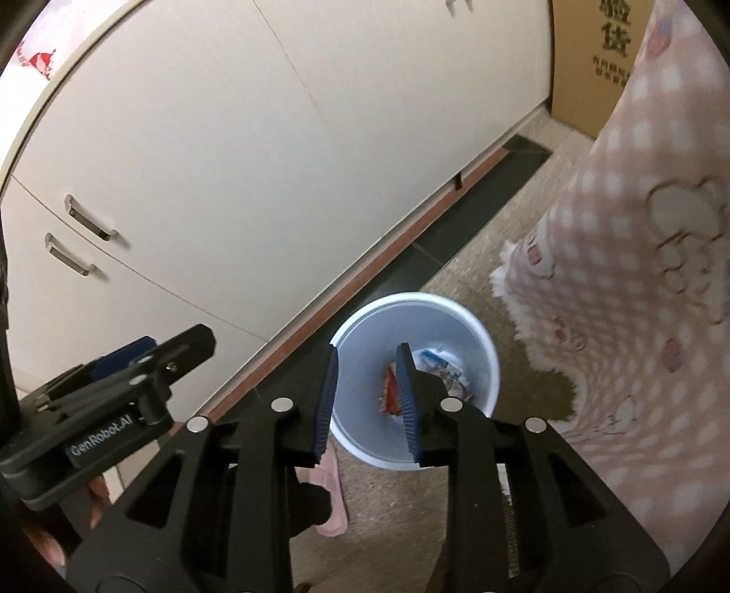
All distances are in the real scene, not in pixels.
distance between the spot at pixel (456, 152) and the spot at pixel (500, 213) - 20 cm.
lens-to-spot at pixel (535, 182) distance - 70 cm.
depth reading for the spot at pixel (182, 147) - 28 cm.
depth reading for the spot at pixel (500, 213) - 69 cm.
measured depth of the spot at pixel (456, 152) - 64 cm.
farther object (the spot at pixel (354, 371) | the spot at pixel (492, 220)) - The spot at pixel (492, 220).
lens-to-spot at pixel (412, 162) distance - 57 cm.
